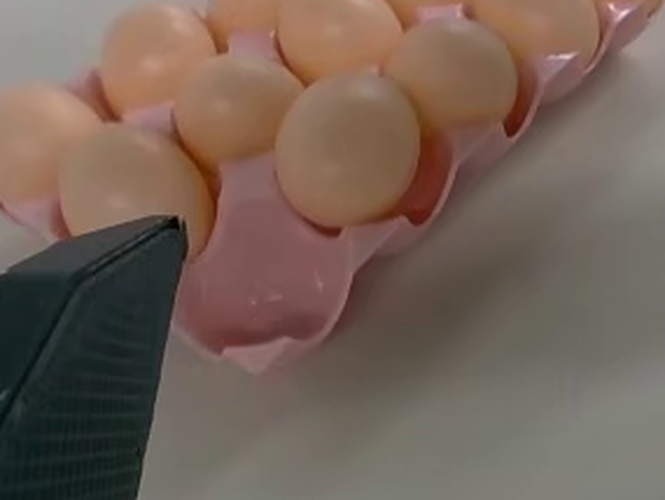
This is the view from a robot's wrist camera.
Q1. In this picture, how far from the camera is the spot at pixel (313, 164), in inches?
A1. Around 8.4 inches.

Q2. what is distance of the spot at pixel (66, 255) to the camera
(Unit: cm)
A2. Roughly 8.6 centimeters from the viewpoint.

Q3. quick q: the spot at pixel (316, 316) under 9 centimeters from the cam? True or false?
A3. False

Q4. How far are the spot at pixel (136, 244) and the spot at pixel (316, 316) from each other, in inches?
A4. About 4.8 inches, straight-line.

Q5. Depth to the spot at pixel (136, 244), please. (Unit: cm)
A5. Maybe 9.2 centimeters.

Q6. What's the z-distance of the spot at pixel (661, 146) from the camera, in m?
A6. Approximately 0.267 meters.

